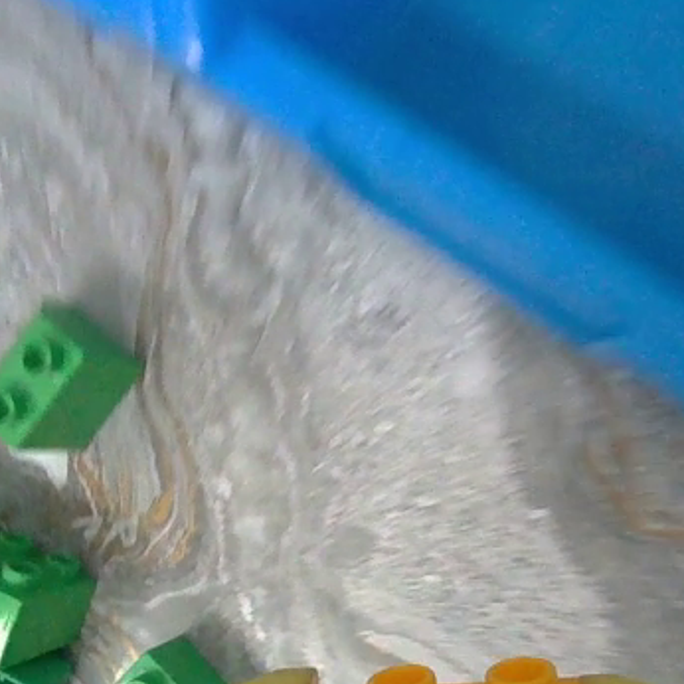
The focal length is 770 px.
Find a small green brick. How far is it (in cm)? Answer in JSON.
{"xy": [66, 376], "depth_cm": 19.4}
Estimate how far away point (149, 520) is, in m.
0.219
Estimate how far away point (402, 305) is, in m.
0.210
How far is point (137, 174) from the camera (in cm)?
22.5
